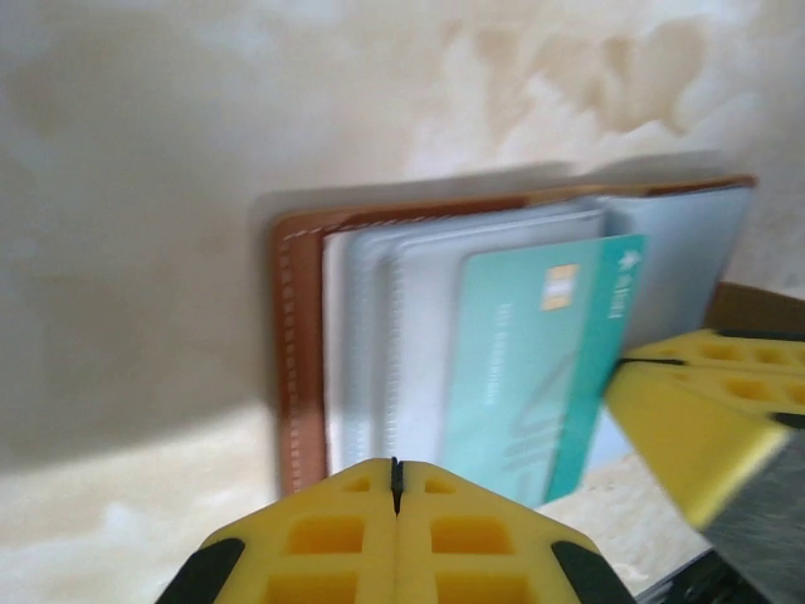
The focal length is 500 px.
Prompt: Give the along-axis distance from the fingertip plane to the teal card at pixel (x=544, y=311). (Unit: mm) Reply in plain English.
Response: The along-axis distance from the fingertips to the teal card at pixel (x=544, y=311) works out to 34mm.

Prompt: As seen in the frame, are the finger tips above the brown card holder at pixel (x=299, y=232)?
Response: No.

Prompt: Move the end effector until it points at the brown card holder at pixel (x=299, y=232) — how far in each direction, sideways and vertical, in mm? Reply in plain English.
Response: Aiming the tool tip at the brown card holder at pixel (x=299, y=232) without moving forward requires 18mm to the left and 45mm up.

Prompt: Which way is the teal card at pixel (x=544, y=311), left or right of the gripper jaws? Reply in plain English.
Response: In this image, the teal card at pixel (x=544, y=311) sits on the gripper's right.

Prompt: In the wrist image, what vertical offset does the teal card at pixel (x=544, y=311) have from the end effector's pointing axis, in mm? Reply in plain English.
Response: In end-effector coordinates, the vertical delta from the gripper's pointing axis to the teal card at pixel (x=544, y=311) is 20mm up.

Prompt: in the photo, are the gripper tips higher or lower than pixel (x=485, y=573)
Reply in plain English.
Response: The gripper tips are higher in the photo.

